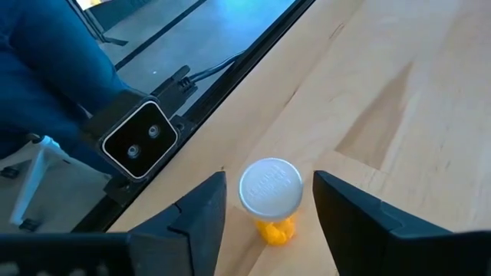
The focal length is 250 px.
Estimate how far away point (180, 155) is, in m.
0.194
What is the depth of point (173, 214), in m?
0.066
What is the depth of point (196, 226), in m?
0.062
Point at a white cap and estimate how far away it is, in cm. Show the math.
Position in the image: (270, 183)
Edges: (238, 189), (302, 189)
Size in the image = 302 − 238 = 64 px
True size ≈ 2.6 cm
Distance from the camera = focal length × true size / size in the image = 250 × 2.6 / 64 = 10.2 cm
